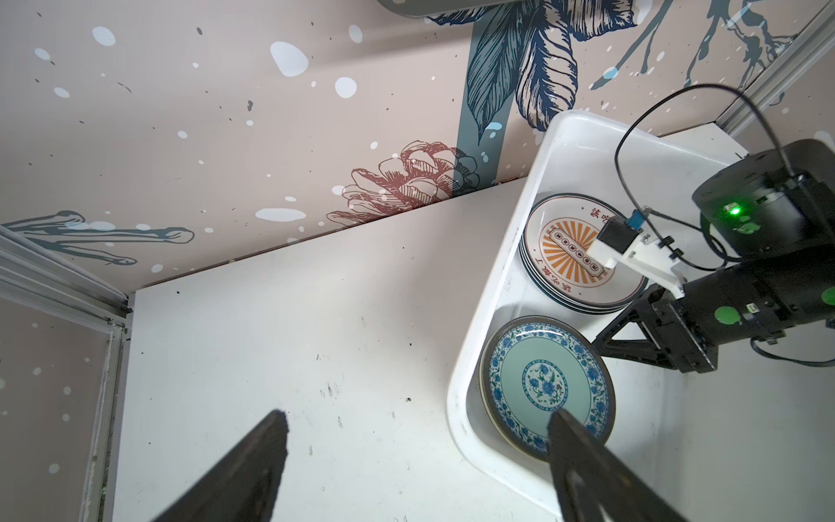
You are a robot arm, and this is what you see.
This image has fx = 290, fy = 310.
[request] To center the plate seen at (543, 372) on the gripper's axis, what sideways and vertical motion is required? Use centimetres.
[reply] Go 16.3 cm to the right and 19.8 cm down.
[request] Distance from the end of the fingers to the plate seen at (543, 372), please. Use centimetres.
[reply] Around 32.7 cm, I'd say.
